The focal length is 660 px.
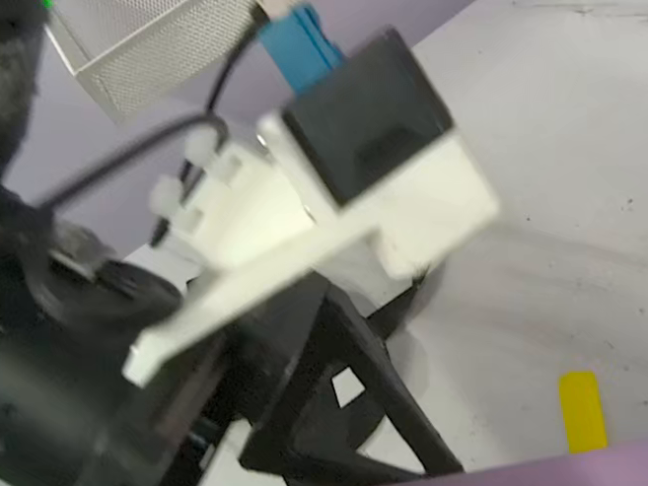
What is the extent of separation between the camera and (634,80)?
0.474 m

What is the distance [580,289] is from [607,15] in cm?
27.3

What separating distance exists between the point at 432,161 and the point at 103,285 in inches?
3.56

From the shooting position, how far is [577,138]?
18.16 inches

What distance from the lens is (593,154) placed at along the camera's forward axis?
17.56 inches

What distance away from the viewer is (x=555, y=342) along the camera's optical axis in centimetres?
36.8

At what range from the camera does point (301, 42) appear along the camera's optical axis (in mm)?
150

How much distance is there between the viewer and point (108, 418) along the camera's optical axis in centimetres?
15.4

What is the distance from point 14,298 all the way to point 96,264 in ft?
0.071

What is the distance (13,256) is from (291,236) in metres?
0.069

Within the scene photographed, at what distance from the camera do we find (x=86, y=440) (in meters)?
0.152

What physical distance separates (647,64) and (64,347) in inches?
18.32

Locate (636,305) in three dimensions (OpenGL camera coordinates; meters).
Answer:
(0.173, -0.031, -0.360)

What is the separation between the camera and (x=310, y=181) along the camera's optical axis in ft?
0.466

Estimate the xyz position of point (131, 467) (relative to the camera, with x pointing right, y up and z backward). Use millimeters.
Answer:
(-37, -41, -134)

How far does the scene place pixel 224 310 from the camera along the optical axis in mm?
153

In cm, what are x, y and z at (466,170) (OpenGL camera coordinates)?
(3.0, 1.5, -13.8)
